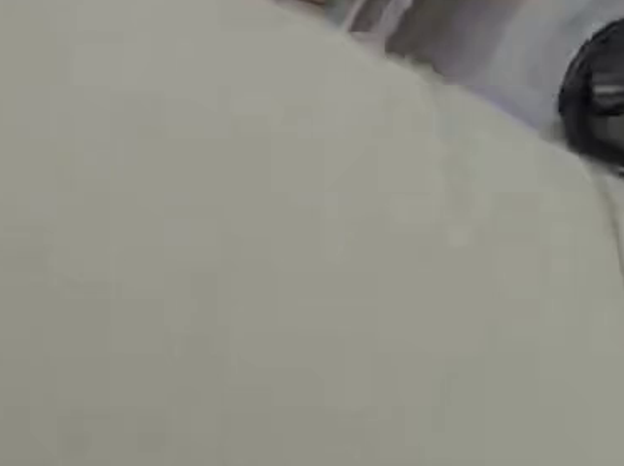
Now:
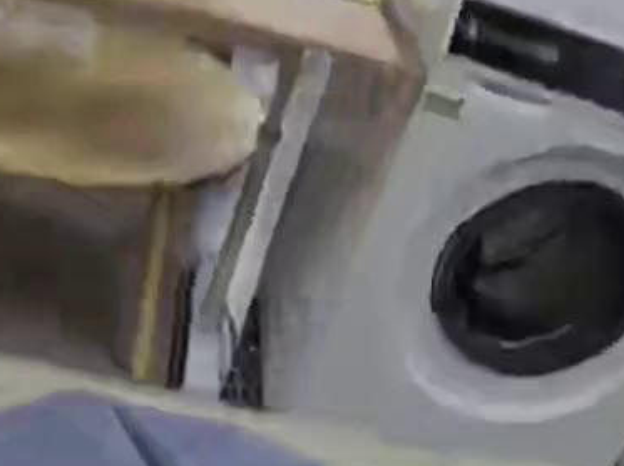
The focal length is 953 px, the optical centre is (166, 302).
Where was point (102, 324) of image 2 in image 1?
hidden
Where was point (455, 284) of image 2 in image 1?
[580, 94]
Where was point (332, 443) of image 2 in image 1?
[518, 128]
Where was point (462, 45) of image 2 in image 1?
out of view
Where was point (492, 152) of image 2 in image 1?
out of view
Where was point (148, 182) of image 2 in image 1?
out of view
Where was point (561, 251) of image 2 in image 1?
out of view
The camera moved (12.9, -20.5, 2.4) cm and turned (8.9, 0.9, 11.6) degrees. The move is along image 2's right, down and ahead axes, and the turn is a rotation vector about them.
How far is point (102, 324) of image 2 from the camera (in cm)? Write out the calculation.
In image 1: hidden, so can't triangulate
Depth ≈ 176.3 cm
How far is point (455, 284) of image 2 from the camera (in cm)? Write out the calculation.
In image 1: (580, 94)
Lens distortion: too large to triangulate
Depth ≈ 135.8 cm
